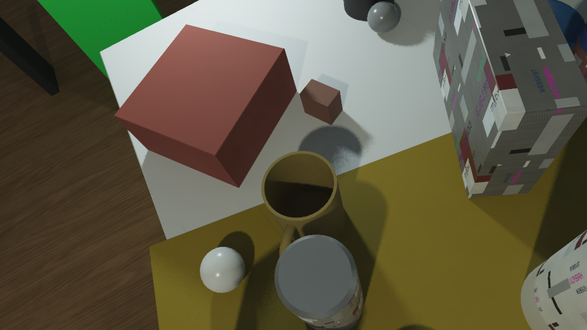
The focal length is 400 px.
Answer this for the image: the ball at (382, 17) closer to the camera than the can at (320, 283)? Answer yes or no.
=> No
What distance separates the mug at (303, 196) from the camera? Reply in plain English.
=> Along the camera's viewing axis, the mug at (303, 196) is 47.4 centimeters out.
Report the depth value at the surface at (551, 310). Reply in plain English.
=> The scene depth at the surface at (551, 310) is 31.7 centimeters.
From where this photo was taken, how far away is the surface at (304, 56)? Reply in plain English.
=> The camera's distance to the surface at (304, 56) comes out to 58.6 centimeters.
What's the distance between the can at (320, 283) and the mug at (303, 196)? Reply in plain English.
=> The can at (320, 283) and the mug at (303, 196) are 17.7 centimeters apart.
